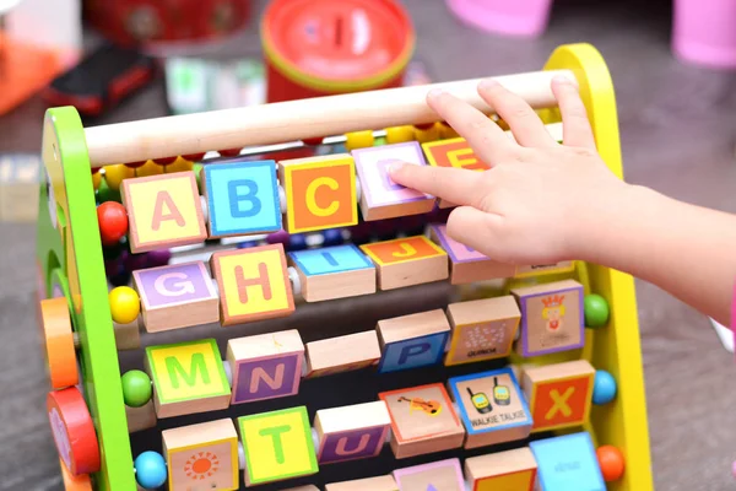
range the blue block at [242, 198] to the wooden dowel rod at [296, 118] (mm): 40
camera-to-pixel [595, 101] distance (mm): 630
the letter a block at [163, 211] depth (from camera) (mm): 581
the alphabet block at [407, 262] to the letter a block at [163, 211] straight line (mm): 100
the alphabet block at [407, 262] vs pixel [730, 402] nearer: alphabet block at [407, 262]
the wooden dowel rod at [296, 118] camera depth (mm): 601
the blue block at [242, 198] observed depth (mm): 591
